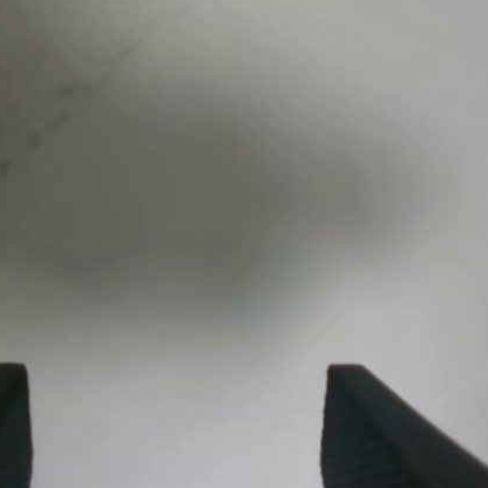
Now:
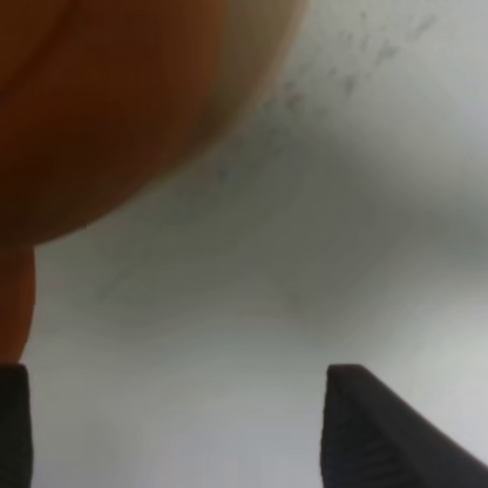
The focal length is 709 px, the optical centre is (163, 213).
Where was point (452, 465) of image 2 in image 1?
on the gripper
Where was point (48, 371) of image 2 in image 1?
out of view
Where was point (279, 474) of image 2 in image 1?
out of view
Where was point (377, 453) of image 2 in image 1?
on the gripper
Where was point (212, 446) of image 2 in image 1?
out of view
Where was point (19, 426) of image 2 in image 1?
on the gripper
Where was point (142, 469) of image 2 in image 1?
out of view
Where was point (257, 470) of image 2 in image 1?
out of view
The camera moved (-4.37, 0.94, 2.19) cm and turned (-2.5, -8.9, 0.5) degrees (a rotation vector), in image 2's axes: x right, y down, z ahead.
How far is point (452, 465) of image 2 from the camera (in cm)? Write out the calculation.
Same point in image 1: it moves with the camera, so can't triangulate
Depth by eye: about 8.8 cm
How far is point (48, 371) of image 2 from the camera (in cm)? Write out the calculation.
Same point in image 1: out of view, so can't triangulate
Depth by eye: about 18.2 cm
